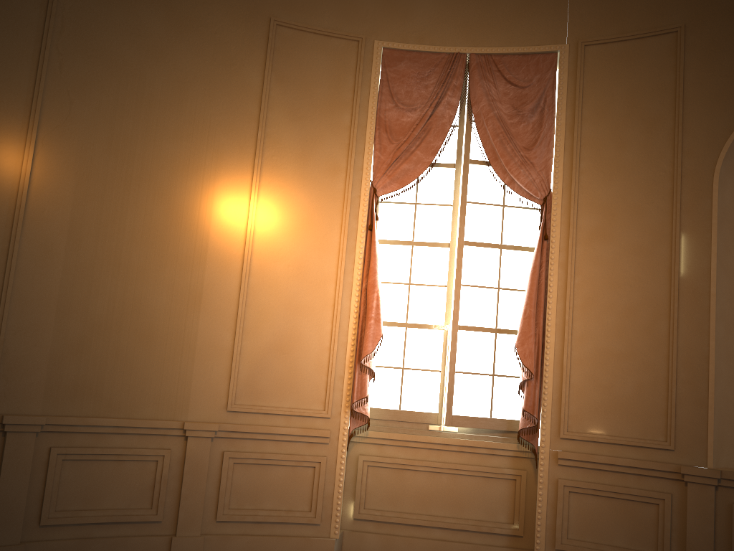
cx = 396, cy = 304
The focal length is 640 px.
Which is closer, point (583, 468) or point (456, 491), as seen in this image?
point (583, 468)

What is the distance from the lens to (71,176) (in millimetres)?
3886

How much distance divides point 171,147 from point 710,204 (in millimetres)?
3519

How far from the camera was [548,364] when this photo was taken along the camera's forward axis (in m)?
4.31

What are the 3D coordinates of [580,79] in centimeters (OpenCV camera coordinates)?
(131, -160, 452)

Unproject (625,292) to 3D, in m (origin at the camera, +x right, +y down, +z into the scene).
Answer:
(1.51, -0.08, 4.20)

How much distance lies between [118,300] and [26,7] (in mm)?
1801

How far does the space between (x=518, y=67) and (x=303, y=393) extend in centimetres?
284

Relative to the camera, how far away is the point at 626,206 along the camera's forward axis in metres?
4.28

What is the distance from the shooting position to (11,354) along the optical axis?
12.0 feet

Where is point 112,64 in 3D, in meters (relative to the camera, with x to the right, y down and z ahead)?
(-1.82, -1.54, 4.07)

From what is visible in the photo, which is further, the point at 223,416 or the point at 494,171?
the point at 494,171

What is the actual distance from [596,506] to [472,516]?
0.88 metres

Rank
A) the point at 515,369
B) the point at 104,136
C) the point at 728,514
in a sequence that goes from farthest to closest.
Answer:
the point at 515,369 > the point at 104,136 > the point at 728,514

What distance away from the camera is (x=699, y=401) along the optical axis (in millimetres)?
3891

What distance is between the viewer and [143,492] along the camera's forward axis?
4.00 meters

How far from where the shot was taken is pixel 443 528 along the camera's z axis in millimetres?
4511

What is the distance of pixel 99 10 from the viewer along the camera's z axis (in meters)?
4.04

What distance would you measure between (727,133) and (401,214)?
7.41 feet

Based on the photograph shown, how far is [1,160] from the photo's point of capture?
3645mm

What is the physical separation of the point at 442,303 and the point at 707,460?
6.60 feet

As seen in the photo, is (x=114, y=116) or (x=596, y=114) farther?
(x=596, y=114)

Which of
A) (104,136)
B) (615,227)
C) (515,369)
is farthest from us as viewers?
(515,369)
